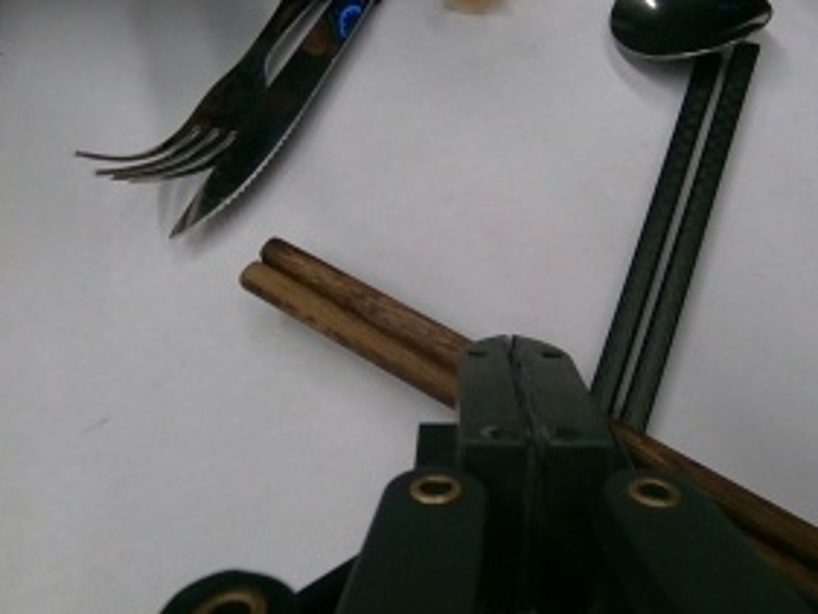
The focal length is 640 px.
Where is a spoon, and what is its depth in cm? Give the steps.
Location: (670, 24)
Endpoints: (612, 26), (761, 26)
Apparent size = 761 - 612 = 149 px
True size ≈ 3.7 cm
Distance = focal length * true size / apparent size = 640 * 3.7 / 149 = 15.9 cm
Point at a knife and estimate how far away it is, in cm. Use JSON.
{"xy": [263, 135], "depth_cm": 17.0}
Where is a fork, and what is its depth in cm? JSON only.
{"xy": [190, 149], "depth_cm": 17.4}
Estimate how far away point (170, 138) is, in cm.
18.0
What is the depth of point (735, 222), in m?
0.14
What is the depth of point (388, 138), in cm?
17.2
